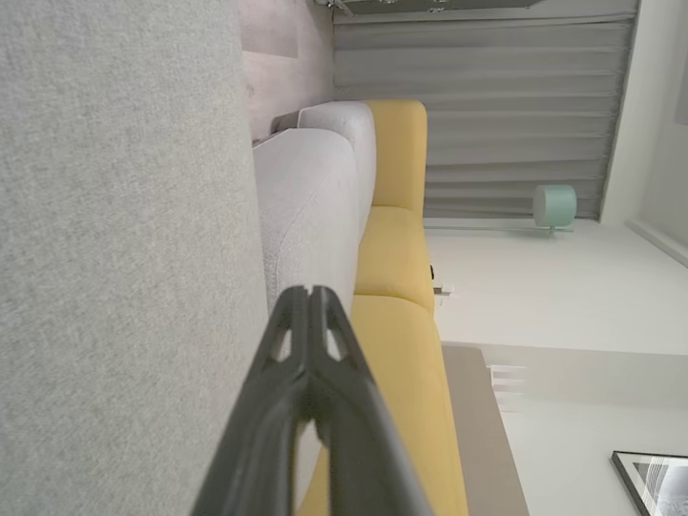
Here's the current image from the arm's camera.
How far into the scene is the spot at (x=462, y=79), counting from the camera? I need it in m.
Around 3.395 m.

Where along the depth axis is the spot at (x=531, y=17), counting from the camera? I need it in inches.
It's 126.9 in away.

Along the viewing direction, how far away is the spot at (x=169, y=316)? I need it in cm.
Looks like 21.5 cm.

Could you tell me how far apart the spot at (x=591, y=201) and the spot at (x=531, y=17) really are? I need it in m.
I'd say 1.420 m.

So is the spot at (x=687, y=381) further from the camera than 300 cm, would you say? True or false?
false

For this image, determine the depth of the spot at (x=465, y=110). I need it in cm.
Close to 347.4 cm.

